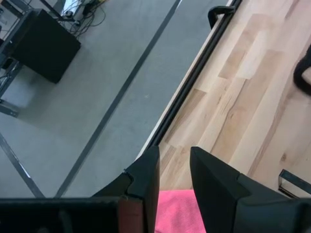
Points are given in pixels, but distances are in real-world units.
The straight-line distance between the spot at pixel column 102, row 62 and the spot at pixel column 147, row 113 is 3.2 feet.
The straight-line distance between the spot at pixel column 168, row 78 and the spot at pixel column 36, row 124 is 5.4 feet.
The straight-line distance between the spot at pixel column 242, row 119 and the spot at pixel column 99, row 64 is 7.0 feet.
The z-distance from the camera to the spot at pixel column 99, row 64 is 7.7 feet.
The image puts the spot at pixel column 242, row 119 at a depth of 1.7 feet.
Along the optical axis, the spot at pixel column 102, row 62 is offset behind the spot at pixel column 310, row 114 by 6.2 feet.
